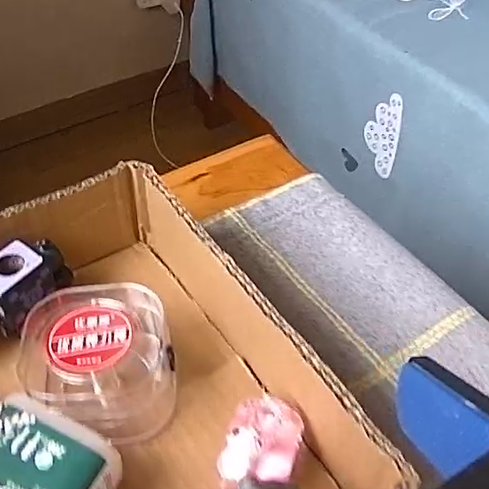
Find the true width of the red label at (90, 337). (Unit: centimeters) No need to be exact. 4
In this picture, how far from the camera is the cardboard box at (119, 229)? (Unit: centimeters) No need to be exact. 41
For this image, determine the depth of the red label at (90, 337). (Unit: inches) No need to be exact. 12
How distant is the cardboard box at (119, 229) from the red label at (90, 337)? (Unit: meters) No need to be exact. 0.11
